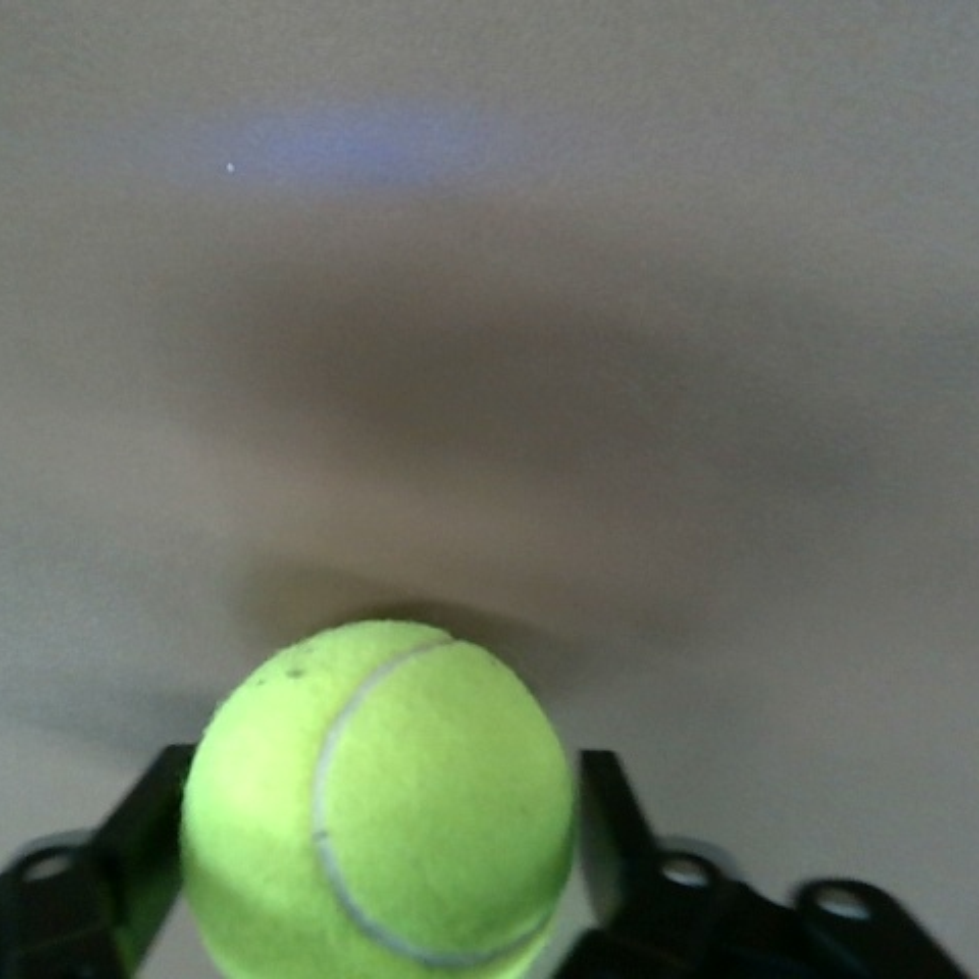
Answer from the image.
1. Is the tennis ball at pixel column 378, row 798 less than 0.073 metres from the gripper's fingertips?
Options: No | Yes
Yes
